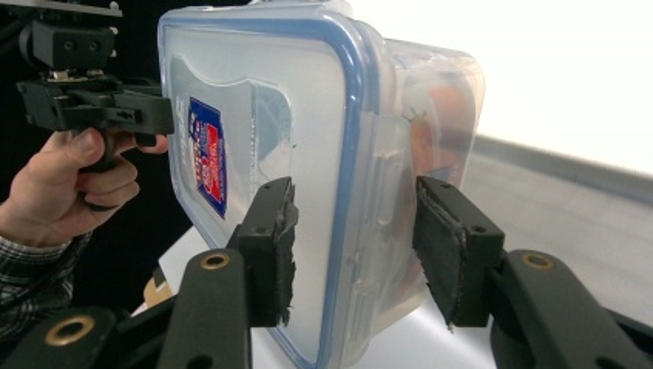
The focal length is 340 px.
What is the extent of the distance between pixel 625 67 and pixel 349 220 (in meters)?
0.437

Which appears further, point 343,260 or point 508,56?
point 508,56

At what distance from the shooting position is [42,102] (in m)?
0.219

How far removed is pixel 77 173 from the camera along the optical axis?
0.829 feet

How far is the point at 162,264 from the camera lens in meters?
0.548

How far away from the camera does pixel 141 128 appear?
215 mm

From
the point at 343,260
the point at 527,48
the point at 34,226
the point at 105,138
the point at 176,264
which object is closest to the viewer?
the point at 343,260

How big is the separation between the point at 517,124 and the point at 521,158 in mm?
60

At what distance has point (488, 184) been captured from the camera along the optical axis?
355mm

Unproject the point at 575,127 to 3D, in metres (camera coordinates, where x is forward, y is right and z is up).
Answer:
(0.359, 0.267, 0.061)

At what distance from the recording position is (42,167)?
0.798 ft

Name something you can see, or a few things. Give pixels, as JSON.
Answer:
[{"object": "container", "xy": [307, 116]}]

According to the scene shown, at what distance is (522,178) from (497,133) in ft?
0.267

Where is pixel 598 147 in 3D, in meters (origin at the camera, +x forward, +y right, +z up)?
(0.333, 0.271, 0.037)

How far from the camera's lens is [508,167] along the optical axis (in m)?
0.357

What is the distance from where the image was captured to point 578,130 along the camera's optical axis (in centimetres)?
35.5

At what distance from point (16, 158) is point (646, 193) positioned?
1.271m
